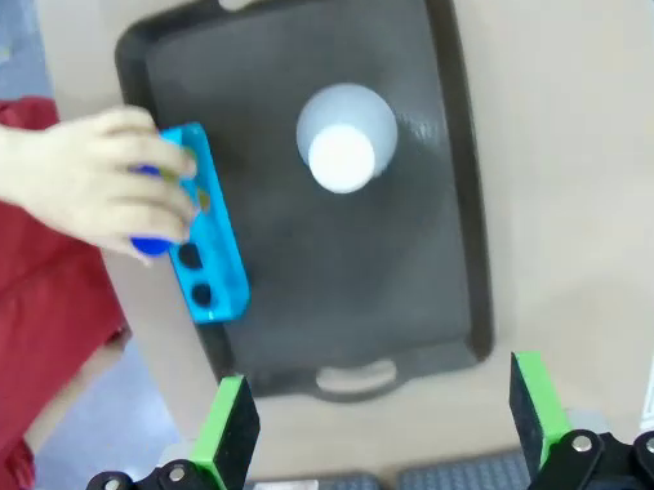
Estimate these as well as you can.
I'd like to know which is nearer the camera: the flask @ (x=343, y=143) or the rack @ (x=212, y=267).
The flask.
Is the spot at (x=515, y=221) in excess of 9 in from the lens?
Yes.
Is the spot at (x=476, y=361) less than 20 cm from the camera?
No.
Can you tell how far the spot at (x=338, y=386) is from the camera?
About 49.1 cm.
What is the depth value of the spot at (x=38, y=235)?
About 44.3 cm.
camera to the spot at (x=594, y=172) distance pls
About 39.6 cm.
